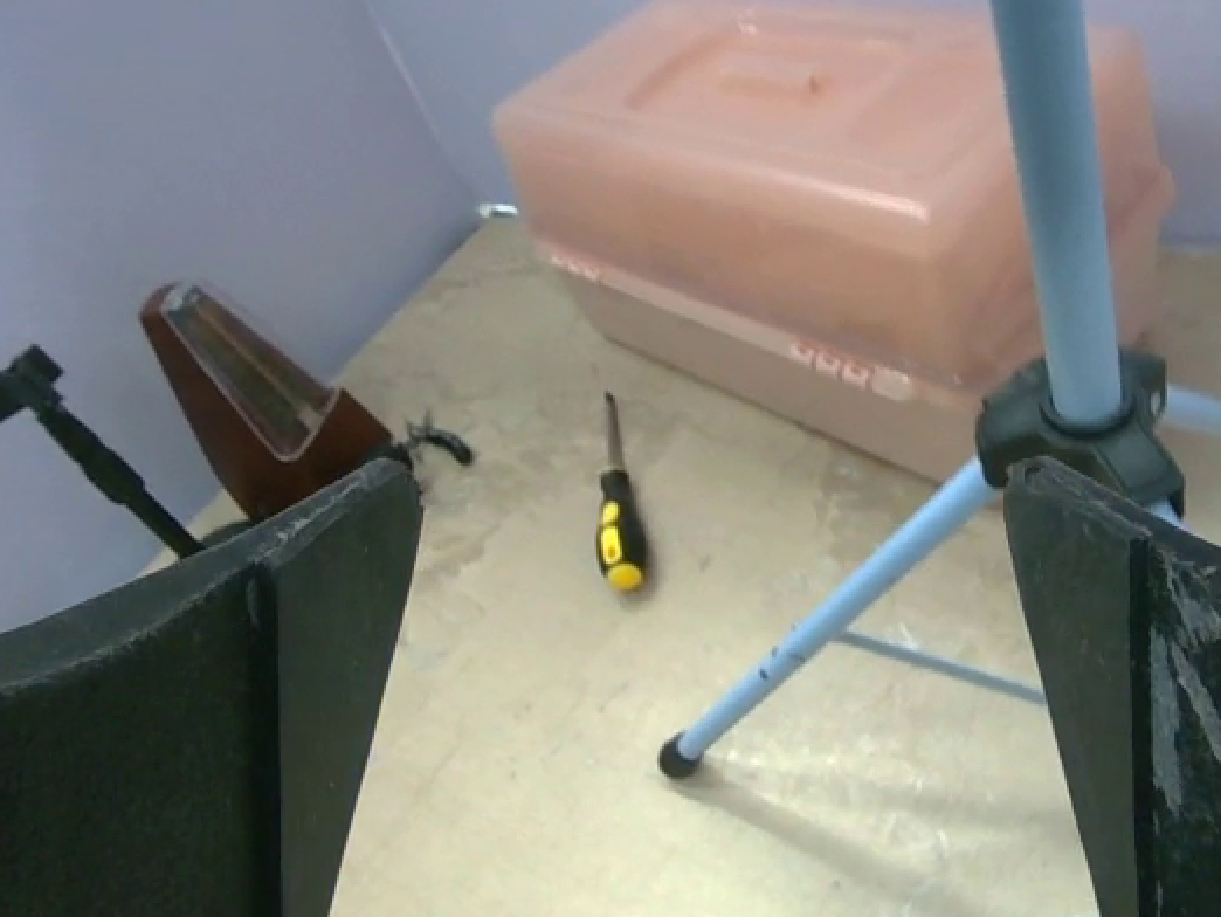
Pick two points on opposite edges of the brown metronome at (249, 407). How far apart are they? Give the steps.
Physical span ≈ 9.5 cm
Endpoints: (204, 453), (295, 362)
Span in pixels = √((295 − 204)² + (453 − 362)²) = 129 px
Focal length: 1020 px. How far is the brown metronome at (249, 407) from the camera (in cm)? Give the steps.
Depth = focal length × physical span ÷ span in pixels = 1020 × 9.5 ÷ 129 = 75.1 cm
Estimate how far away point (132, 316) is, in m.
0.83
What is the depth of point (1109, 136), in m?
0.53
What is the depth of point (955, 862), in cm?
45.8
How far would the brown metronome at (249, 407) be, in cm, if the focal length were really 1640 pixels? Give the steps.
Depth = focal length × physical span ÷ span in pixels = 1640 × 9.5 ÷ 129 = 120.8 cm
